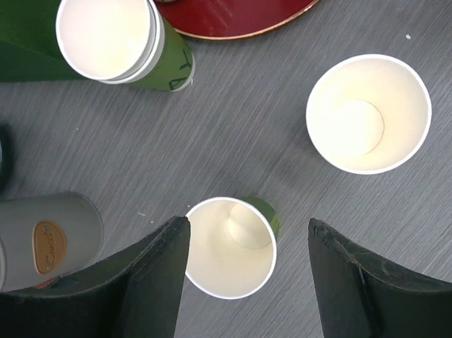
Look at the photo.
[INFO] the paper cup @ (369, 111)_width: 8.8 cm.
[INFO] straight-line distance the paper cup @ (369, 111) to the paper plate @ (205, 16): 21.4 cm.
